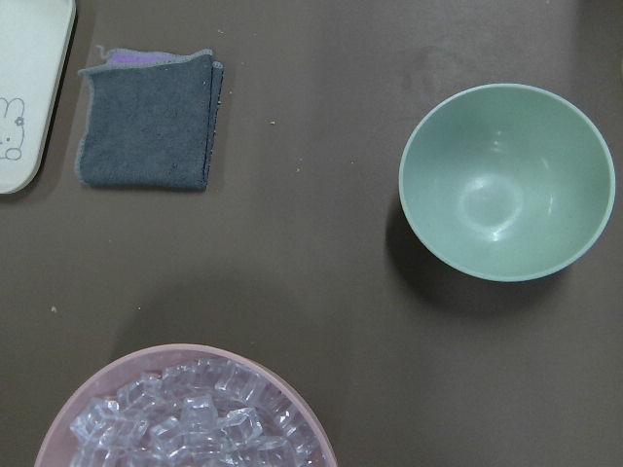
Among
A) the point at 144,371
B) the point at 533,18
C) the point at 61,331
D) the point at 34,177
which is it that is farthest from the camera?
the point at 34,177

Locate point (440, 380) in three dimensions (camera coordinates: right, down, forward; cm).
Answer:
(9.5, 11.1, 33.5)

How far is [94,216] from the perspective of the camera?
1.348ft

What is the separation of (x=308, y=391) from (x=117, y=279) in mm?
193

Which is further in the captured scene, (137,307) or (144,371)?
(137,307)

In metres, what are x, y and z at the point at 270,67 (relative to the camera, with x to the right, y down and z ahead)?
(-0.038, -0.148, 0.404)

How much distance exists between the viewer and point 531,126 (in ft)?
1.06

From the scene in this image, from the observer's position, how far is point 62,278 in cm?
40.7

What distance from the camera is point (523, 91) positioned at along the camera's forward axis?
1.006ft

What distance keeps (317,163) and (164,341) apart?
0.20 metres

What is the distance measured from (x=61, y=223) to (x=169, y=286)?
126 mm

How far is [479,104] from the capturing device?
1.045 ft

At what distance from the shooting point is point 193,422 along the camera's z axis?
12.31 inches

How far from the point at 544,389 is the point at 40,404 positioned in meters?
0.41

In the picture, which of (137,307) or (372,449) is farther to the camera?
(137,307)

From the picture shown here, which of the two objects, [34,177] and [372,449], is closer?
[372,449]

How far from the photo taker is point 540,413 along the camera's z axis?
0.32 meters

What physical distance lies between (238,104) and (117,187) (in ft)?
0.44

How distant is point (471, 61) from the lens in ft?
1.22

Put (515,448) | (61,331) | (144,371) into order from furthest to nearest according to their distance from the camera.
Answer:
(61,331) > (515,448) > (144,371)

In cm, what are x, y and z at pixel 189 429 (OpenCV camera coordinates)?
(-8.6, 13.8, 31.3)

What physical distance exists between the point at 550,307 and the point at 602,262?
0.05m

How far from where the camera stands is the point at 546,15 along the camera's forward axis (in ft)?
1.21
